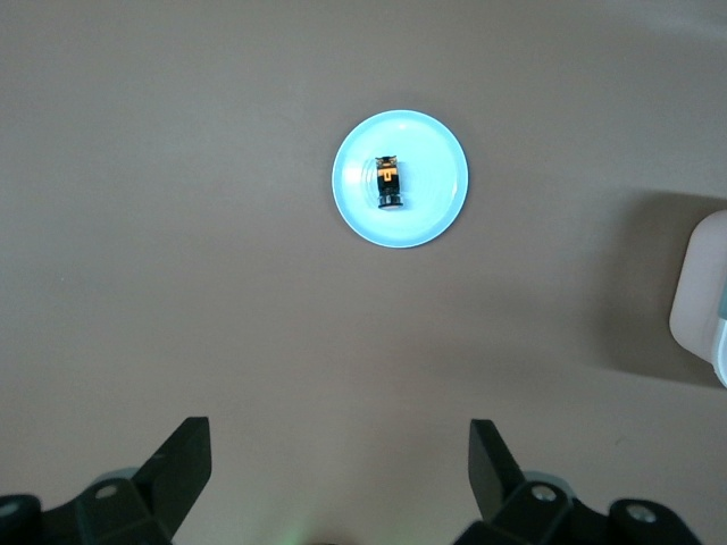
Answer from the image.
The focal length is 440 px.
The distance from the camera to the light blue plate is 60.7 cm.
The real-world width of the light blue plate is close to 18.5 cm.
